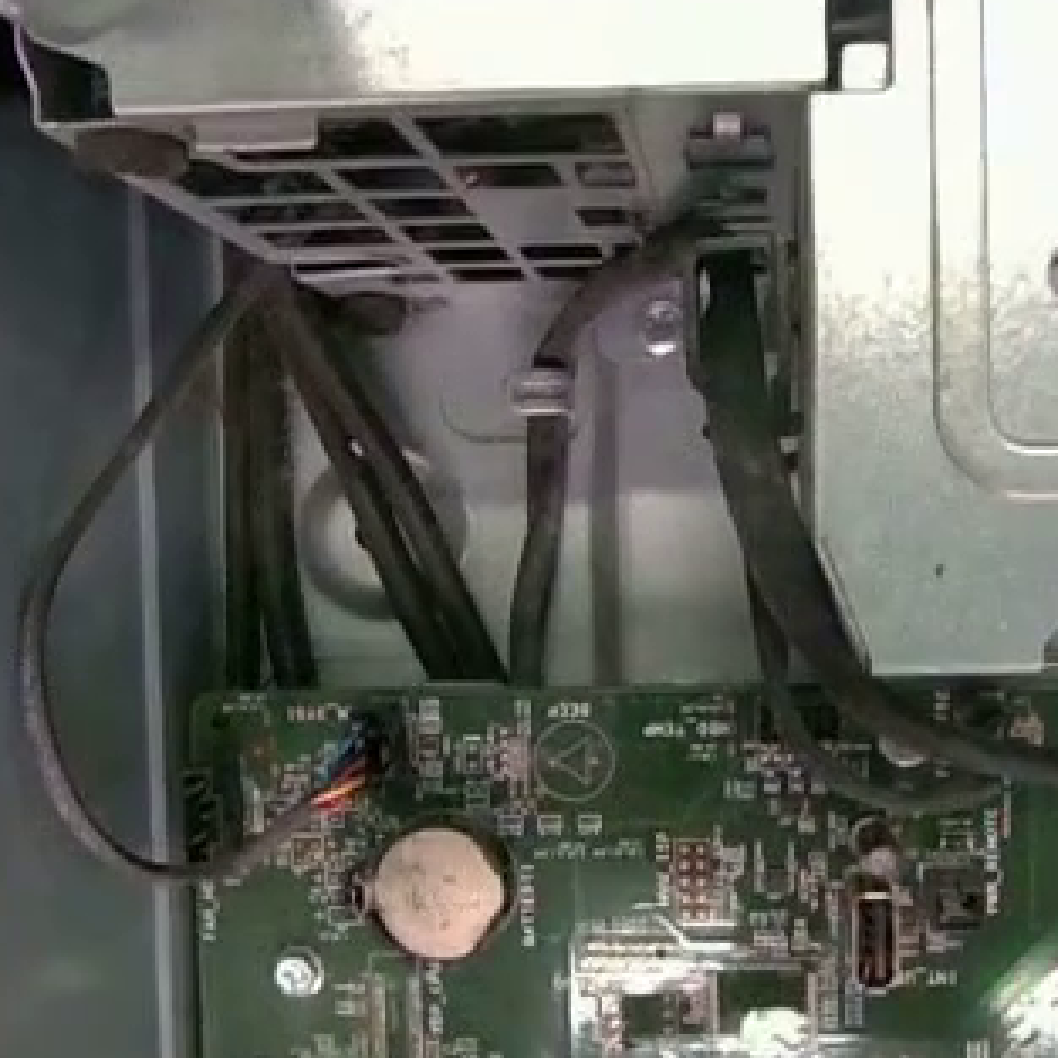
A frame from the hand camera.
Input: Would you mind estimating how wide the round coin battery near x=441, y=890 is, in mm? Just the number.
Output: 20
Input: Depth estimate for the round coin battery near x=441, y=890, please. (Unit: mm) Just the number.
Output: 200
